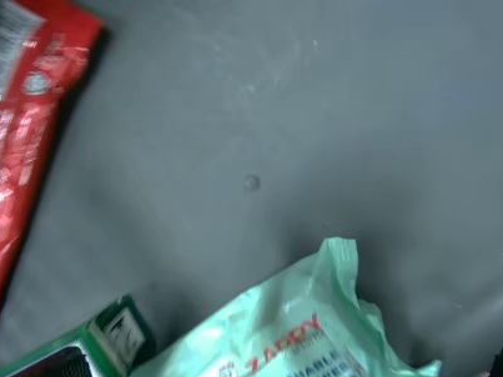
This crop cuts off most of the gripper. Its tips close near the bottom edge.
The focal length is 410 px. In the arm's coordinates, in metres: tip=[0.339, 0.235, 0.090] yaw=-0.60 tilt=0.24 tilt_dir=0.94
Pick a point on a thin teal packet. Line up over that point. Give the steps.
Thin teal packet: pixel (285, 375)
Going straight down, the gripper lands at: (289, 292)
Gap right in the image ≈ -0.001 m
Gap up in the image ≈ -0.031 m
Image right, in the arm's axes = (cos(yaw), sin(yaw)) = (cos(-0.60), sin(-0.60)) = (0.825, -0.565)
Image up, in the arm's axes = (-sin(yaw), cos(yaw)) = (0.565, 0.825)
Move = gap right × image right + gap up × image up = -0.001 × (0.825, -0.565) + (-0.031) × (0.565, 0.825) = (-0.018, -0.025) m
Goal = tip + move = (0.339, 0.235) + (-0.018, -0.025) = (0.321, 0.210) m
Length of the move = √((-0.018)² + (-0.025)²) = 0.031 m
Lined up already (within 0.02 m)? 0.031 ≥ 0.02, so no
